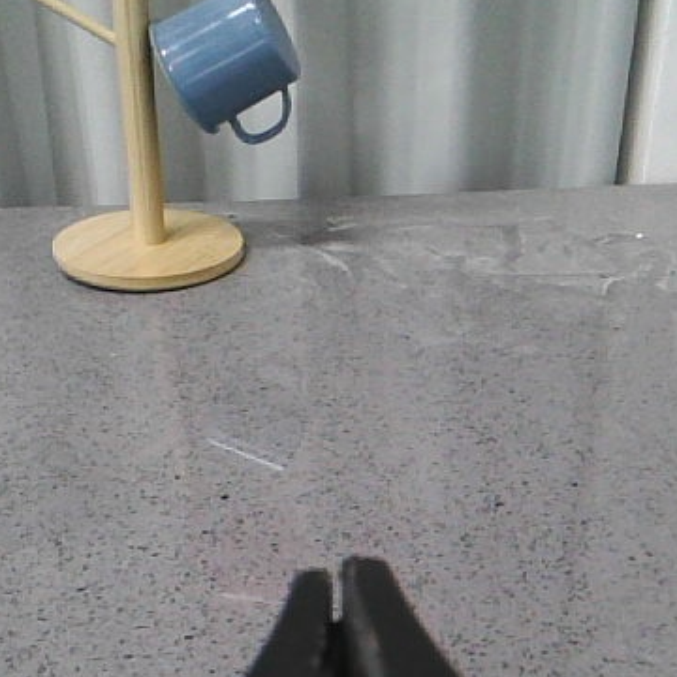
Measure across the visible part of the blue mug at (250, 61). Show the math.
Real size ≈ 7.6 cm
Opposite edges: (181, 97), (290, 41)
Apparent size = sqrt((290 - 181)^2 + (97 - 41)^2) = 123 px
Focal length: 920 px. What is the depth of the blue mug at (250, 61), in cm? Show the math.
Distance = focal length * real size / apparent size = 920 * 7.6 / 123 = 56.8 cm
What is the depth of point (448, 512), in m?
0.37
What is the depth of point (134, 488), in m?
0.38
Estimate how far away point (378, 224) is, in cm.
69.3
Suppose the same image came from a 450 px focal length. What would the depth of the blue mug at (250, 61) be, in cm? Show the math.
Distance = focal length * real size / apparent size = 450 * 7.6 / 123 = 27.8 cm
